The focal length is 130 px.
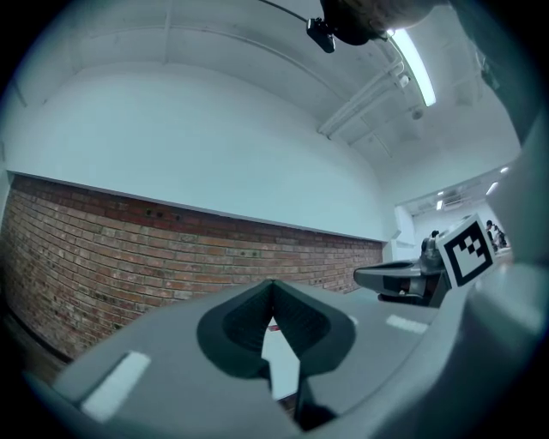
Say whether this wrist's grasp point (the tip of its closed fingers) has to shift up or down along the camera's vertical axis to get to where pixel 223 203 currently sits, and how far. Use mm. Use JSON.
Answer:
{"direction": "up", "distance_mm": 140}

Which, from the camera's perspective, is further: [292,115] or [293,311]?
[292,115]

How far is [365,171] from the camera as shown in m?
2.041

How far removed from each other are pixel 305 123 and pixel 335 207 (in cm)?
115.2

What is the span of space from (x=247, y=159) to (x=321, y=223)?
78.7 centimetres

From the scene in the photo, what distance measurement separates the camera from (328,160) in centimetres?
141.3

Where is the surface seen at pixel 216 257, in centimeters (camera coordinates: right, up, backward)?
(-36.1, -24.8, -76.1)

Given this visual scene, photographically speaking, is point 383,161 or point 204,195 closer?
point 204,195

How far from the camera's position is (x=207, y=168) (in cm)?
71.6

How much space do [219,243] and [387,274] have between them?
83.4 centimetres

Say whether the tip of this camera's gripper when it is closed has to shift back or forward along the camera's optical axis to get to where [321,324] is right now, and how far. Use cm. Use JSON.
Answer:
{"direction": "back", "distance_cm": 5.6}

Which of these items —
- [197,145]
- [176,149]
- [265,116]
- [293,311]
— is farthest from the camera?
[265,116]

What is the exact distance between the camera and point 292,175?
1.047 m

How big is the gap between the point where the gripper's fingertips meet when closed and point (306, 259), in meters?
1.063

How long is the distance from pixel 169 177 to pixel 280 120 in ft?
3.896

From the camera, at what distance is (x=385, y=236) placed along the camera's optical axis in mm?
1885

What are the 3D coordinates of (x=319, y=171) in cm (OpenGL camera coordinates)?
(47.3, 49.2, -125.3)

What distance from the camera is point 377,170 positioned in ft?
7.827

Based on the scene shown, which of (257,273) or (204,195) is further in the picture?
(257,273)

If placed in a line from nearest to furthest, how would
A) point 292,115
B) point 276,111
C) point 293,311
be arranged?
point 293,311
point 276,111
point 292,115

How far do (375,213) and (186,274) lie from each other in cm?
250.2

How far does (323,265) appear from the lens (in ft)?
3.840

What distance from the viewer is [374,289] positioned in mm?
139

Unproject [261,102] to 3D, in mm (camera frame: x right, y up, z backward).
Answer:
(-135, 1258, -1120)

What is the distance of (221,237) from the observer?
806 millimetres

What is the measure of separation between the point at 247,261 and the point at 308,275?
56.5 centimetres

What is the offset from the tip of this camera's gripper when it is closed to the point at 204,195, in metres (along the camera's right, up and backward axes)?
(-0.400, 0.182, -0.568)
